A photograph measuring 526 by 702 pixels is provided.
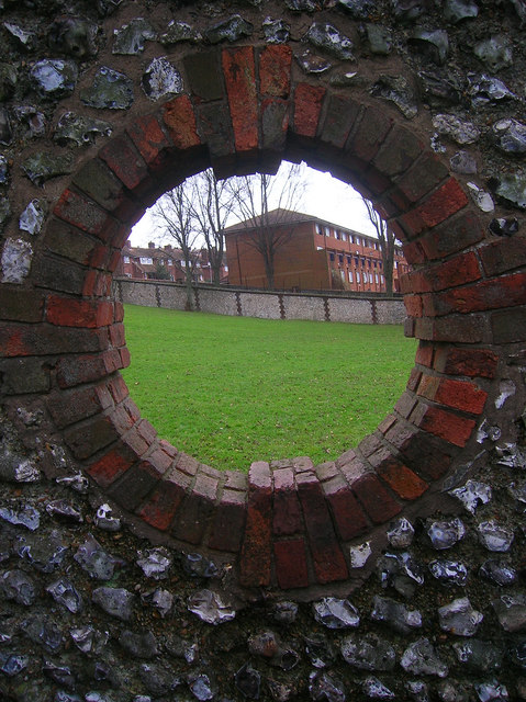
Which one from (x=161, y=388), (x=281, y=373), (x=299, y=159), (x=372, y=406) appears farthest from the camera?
(x=281, y=373)

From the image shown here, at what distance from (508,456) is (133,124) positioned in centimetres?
197

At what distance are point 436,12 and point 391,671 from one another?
2568mm

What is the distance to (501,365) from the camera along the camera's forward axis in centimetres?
180

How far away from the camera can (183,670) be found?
172 centimetres

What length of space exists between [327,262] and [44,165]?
1629 inches

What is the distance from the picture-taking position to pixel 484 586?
176 cm

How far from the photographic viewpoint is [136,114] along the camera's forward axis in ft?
5.93

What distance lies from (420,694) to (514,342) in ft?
4.49

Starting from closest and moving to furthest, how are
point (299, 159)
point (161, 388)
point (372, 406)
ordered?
point (299, 159) → point (372, 406) → point (161, 388)

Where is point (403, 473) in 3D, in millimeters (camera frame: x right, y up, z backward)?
(563, -490, -1831)

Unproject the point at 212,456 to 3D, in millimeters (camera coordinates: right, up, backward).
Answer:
(-523, -1097, -4734)

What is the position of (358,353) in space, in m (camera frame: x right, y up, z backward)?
(2.58, -0.07, -12.33)

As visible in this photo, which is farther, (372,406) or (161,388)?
(161,388)

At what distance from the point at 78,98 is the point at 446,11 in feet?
4.91

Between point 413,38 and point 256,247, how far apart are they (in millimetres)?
38513

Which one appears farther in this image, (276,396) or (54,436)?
(276,396)

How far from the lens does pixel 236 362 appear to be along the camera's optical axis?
11.1 meters

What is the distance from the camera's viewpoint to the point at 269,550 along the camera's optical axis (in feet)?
5.90

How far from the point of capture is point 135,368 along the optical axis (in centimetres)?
1002

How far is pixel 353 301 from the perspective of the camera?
25781mm

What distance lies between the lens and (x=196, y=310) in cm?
2964

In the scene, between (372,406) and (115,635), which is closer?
(115,635)
